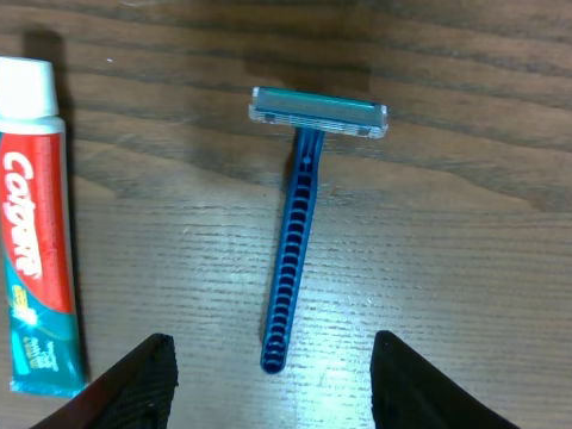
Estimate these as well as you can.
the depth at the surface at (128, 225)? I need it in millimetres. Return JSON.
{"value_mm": 151}
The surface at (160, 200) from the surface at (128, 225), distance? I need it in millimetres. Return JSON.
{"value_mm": 18}
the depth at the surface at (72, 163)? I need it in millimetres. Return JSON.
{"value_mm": 143}
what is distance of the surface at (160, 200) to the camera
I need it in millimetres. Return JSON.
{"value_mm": 148}
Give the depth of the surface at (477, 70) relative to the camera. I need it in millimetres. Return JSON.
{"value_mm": 135}
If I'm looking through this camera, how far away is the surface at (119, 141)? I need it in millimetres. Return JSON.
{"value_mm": 141}
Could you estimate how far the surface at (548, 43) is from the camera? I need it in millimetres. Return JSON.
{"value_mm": 133}
